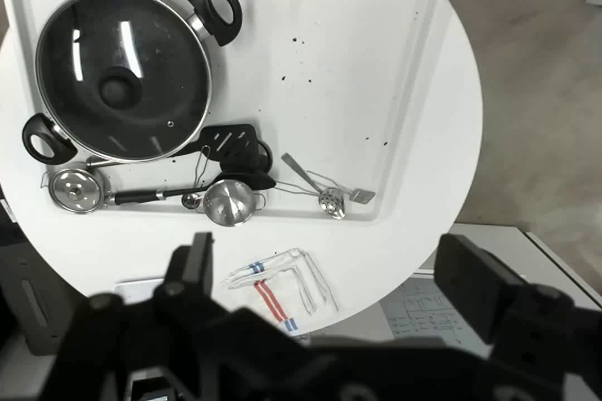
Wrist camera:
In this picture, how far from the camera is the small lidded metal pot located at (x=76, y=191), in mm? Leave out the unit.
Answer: 748
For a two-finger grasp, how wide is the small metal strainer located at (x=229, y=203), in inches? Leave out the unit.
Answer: 3.8
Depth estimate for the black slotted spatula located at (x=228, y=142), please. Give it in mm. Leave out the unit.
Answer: 699
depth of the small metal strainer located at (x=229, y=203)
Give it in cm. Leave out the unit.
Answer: 73.0
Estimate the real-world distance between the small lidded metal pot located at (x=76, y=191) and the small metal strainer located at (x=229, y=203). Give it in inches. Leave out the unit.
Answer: 11.2
